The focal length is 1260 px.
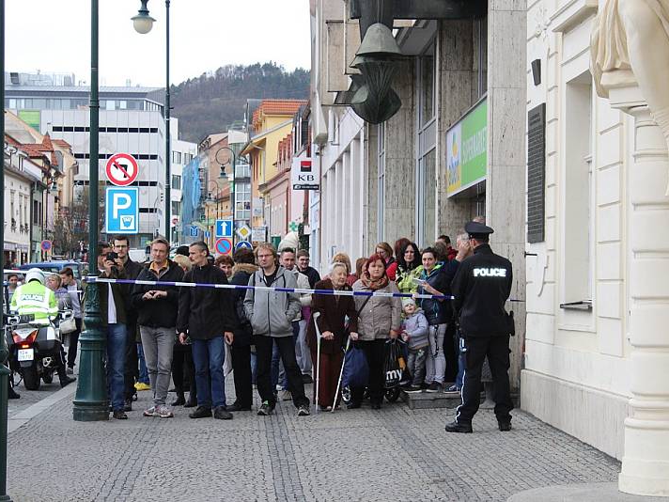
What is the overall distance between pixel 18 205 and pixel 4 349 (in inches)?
2788

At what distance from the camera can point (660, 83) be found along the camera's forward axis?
7.67 meters

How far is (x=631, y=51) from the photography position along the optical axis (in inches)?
303

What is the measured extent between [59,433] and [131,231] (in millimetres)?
9890

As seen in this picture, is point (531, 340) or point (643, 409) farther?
point (531, 340)

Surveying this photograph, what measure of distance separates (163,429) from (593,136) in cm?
526

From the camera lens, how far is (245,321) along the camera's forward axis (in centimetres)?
1442

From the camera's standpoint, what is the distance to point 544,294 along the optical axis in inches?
525

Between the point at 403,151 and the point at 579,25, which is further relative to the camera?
the point at 403,151

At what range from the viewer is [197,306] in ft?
45.7

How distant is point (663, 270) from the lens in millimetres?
7879

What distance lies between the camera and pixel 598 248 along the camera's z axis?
451 inches

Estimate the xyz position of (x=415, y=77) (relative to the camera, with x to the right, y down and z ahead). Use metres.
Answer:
(1.63, -3.47, 25.29)

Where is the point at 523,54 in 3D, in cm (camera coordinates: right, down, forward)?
(236, -244, 1572)

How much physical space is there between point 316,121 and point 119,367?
2886 centimetres

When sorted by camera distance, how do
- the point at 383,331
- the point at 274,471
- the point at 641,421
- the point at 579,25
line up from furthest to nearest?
the point at 383,331
the point at 579,25
the point at 274,471
the point at 641,421

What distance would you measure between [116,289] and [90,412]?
151 cm

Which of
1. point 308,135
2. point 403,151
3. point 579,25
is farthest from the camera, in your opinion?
point 308,135

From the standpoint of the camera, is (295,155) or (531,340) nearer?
(531,340)

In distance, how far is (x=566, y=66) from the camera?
12.7m

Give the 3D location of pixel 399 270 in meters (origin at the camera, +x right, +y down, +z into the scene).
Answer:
(0.83, 0.24, 15.97)

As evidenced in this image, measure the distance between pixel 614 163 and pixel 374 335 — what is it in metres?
4.42

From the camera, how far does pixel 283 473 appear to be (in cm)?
987
